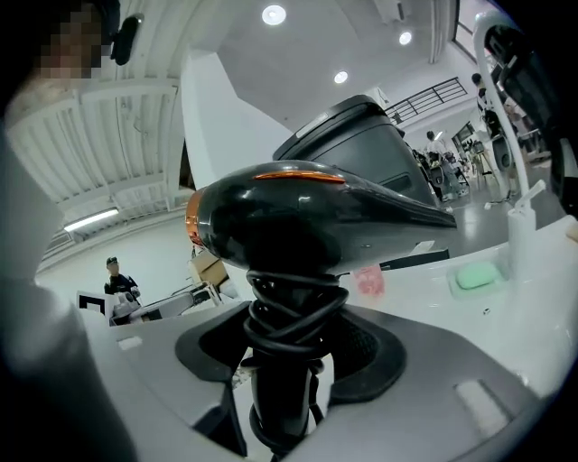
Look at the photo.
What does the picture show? A wide-angle view shows a hair dryer with its cord wrapped around the handle between dark gripper jaws, with a sink beside it and people in the background.
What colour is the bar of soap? The soap is light green.
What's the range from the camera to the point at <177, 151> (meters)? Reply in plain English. The point at <177, 151> appears at a camera distance of 1.434 metres.
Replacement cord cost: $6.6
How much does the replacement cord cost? $6.6
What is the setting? It is a large, bright indoor workspace with white walls and ceiling lights.
